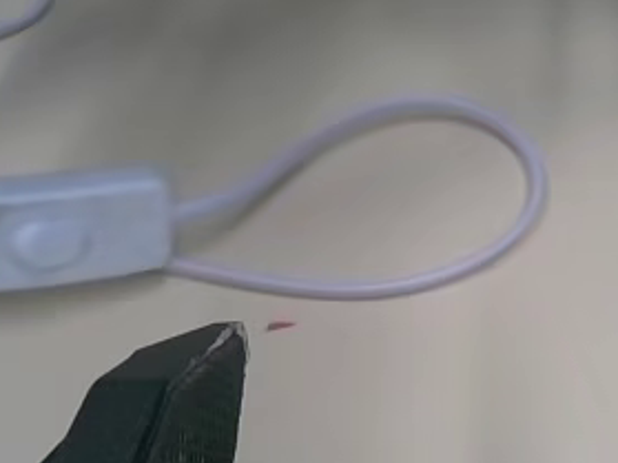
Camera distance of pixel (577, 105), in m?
roughly 0.280m

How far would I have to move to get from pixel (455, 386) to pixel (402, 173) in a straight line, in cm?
roughly 7.5cm

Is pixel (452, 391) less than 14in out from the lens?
yes

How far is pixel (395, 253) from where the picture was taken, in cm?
roughly 23.9cm

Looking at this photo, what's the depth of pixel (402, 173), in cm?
roughly 26.1cm

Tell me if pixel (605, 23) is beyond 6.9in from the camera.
yes

